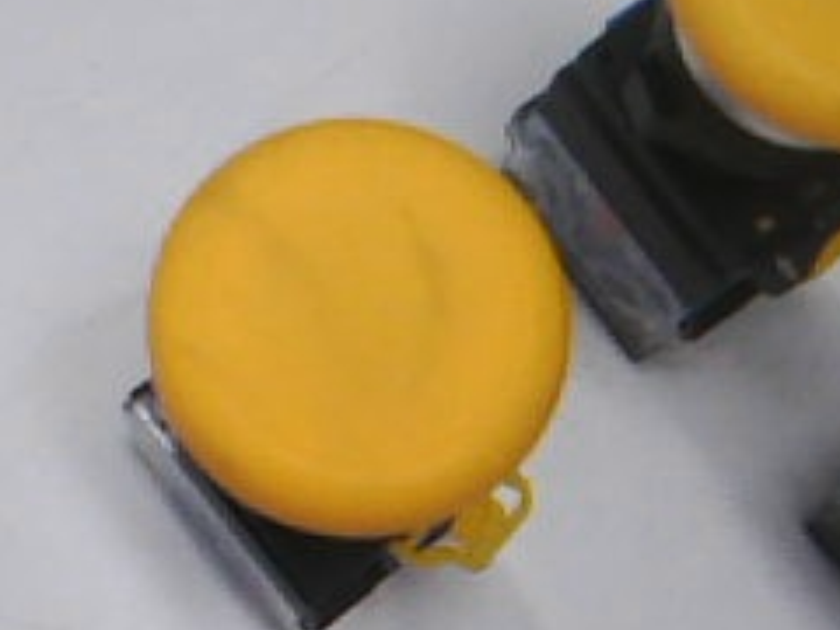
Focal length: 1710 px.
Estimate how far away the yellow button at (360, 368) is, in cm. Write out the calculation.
True size ≈ 3.8 cm
Edge pixels: (360, 120), (360, 537)
Size in the image = 537 - 120 = 417 px
Distance = focal length · true size / size in the image = 1710 · 3.8 / 417 = 15.6 cm
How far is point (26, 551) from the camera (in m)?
0.219
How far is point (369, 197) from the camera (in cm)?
15.4
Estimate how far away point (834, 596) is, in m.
0.227
